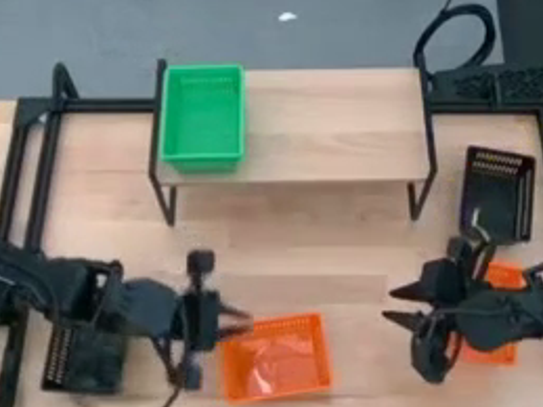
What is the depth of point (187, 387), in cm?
84.3
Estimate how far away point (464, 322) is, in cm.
77.3
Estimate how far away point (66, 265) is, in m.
0.78
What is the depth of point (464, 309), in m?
0.76
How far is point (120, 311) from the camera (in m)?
0.75
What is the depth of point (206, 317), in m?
0.80
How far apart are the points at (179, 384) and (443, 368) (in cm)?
33.0
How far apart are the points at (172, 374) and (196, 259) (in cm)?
15.4
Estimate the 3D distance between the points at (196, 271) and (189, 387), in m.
0.14
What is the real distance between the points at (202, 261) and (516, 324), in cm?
39.6
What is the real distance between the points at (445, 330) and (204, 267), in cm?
31.0
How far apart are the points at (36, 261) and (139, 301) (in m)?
0.13
